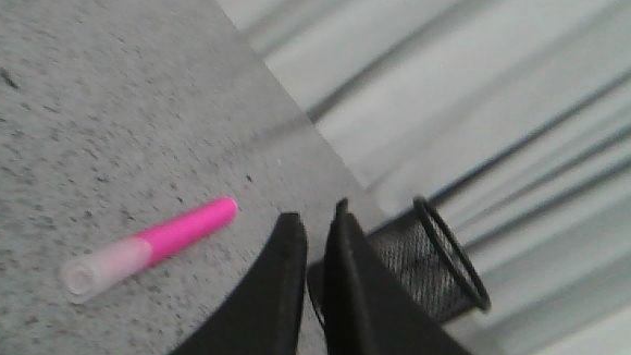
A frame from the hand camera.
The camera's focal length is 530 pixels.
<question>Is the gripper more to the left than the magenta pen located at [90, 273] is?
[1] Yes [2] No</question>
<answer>[2]</answer>
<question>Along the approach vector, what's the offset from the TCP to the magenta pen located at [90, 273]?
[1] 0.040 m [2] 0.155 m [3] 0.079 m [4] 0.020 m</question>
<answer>[3]</answer>
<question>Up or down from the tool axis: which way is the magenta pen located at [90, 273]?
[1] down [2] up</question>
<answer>[1]</answer>
